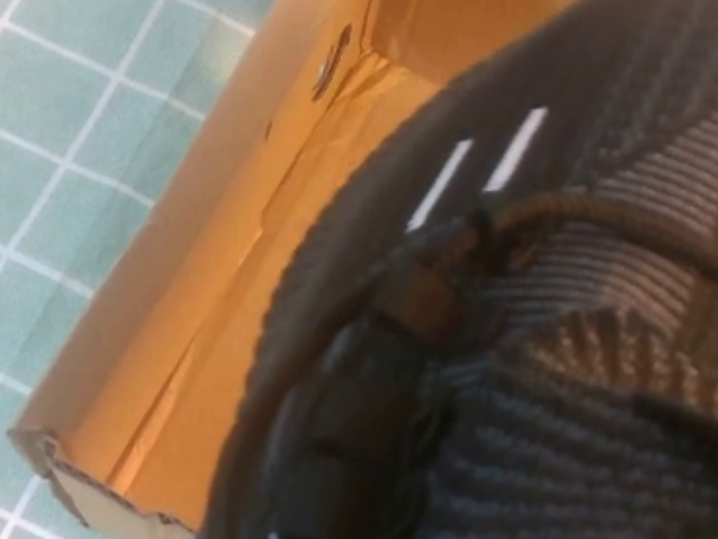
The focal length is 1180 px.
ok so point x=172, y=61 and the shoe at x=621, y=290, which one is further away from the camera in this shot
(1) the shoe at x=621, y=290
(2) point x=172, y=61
2
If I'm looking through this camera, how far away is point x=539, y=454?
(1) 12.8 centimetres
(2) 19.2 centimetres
1
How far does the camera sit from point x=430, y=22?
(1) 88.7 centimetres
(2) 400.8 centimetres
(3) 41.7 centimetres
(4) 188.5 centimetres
3
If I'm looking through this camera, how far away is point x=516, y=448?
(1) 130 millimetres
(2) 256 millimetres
1
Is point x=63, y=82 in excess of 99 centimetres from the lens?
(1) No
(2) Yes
1
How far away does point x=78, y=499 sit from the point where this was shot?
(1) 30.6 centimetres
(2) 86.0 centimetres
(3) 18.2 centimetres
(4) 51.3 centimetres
1
